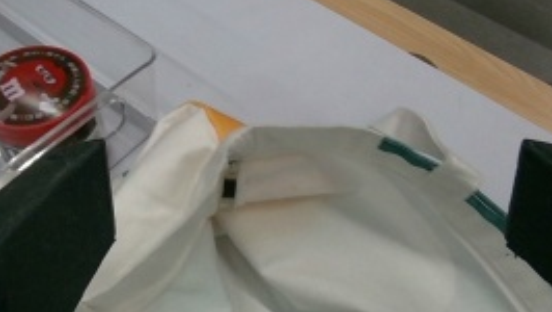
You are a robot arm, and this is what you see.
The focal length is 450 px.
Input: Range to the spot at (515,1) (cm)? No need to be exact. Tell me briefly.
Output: The distance from the camera to the spot at (515,1) is 161 cm.
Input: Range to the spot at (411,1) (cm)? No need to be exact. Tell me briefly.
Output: The distance from the camera to the spot at (411,1) is 152 cm.
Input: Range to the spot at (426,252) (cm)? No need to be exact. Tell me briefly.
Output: The distance from the camera to the spot at (426,252) is 27 cm.
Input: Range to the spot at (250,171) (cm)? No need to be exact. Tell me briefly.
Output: The distance from the camera to the spot at (250,171) is 25 cm.
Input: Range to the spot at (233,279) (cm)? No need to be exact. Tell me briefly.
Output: The distance from the camera to the spot at (233,279) is 28 cm.
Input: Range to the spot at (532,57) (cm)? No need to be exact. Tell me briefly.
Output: The distance from the camera to the spot at (532,57) is 144 cm.
